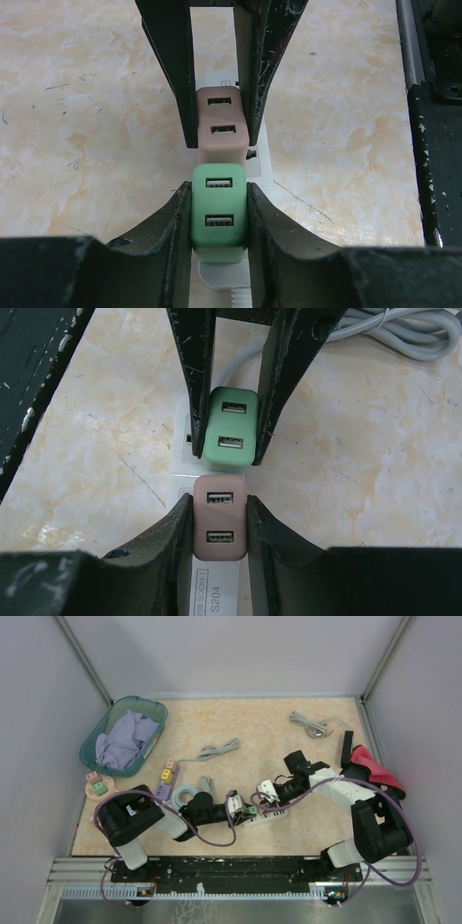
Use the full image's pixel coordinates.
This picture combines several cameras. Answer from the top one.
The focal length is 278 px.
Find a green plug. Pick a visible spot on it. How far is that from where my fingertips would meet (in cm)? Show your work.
Where the fingertips would meet: pixel (220, 190), depth ~ 14.9 cm
Green plug: pixel (218, 215), depth ~ 12.1 cm
Forward = object depth - fingertip depth = 12.1 - 14.9 = -2.8 cm
Right of the fingertips ~ -0.1 cm
Down from the fingertips ~ 0.7 cm
Distance = sqrt(forward**2 + right**2 + down**2) = sqrt((-2.8)**2 + (-0.1)**2 + 0.7**2) = 2.9 cm
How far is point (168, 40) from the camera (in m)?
0.11
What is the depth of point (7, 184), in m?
0.23
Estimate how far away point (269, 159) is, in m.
0.22
